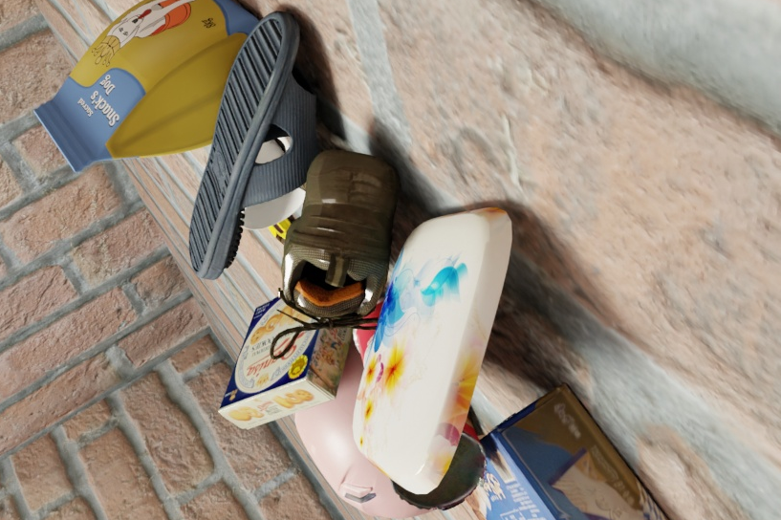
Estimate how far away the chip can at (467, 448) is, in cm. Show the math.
Edge pixels: (373, 330), (418, 510)
True size parallel to the image plane ~ 15.0 cm
Size in pixels = sqrt((418 - 373)**2 + (510 - 330)**2) = 186 px
Focal length ~ 880 px
Distance from the camera = focal length * true size / size in pixels = 880 * 15.0 / 186 = 71.0 cm
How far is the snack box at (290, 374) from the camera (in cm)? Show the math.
Edge pixels: (284, 302), (238, 427)
True size parallel to the image plane ~ 13.9 cm
Size in pixels = sqrt((284 - 238)**2 + (427 - 302)**2) = 133 px
Distance from the camera = focal length * true size / size in pixels = 880 * 13.9 / 133 = 92.0 cm
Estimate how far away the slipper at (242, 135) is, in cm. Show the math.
Edge pixels: (281, 11), (213, 279)
True size parallel to the image plane ~ 24.1 cm
Size in pixels = sqrt((281 - 213)**2 + (279 - 11)**2) = 276 px
Distance from the camera = focal length * true size / size in pixels = 880 * 24.1 / 276 = 76.8 cm
